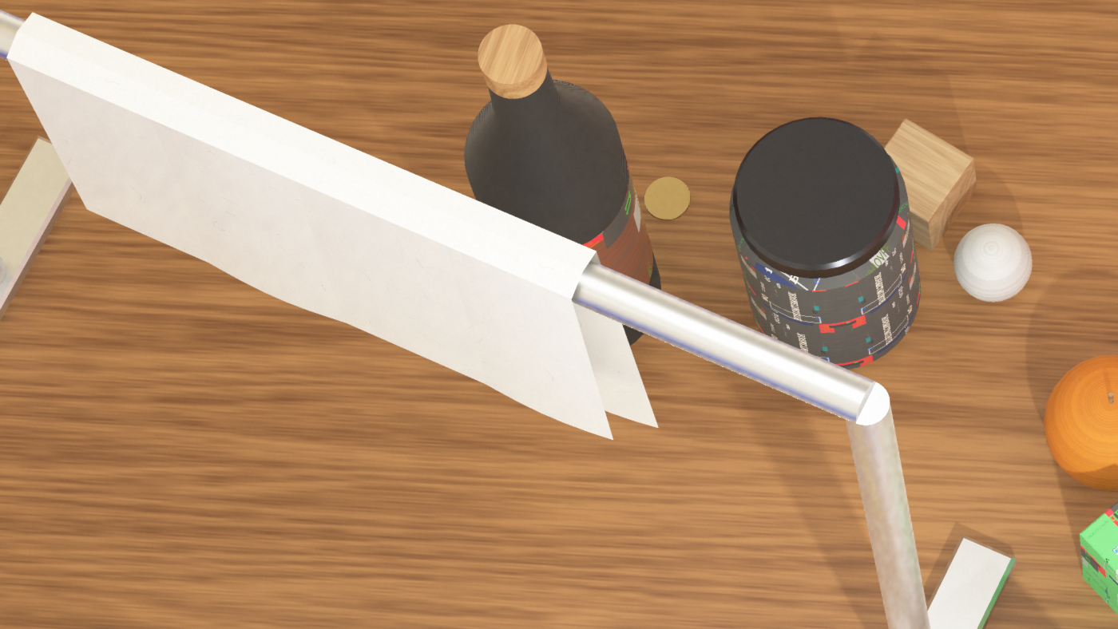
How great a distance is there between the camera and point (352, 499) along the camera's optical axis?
246.4 cm

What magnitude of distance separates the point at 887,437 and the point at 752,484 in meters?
0.423

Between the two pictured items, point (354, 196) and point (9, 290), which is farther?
point (9, 290)

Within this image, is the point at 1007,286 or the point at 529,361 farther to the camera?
the point at 1007,286

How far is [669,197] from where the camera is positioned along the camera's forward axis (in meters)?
2.500

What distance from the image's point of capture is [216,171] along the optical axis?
6.883 feet

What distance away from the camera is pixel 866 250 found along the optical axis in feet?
7.642

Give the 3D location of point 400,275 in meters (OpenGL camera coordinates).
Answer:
(-0.069, 0.017, -2.108)

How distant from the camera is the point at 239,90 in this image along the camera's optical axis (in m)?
2.555

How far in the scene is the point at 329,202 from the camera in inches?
81.17

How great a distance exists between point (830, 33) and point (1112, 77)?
0.149 meters

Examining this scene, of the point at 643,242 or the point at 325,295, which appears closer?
the point at 325,295

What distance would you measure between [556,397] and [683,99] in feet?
1.315

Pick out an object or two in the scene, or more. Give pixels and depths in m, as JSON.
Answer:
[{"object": "coin", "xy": [667, 199], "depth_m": 2.499}, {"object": "block", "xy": [931, 179], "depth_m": 2.442}]

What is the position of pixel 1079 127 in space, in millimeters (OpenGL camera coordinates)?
(269, 97, -2487)

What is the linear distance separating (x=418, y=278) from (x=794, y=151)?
0.314m

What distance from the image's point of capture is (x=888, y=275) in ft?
7.761

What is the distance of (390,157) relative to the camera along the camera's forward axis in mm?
2530
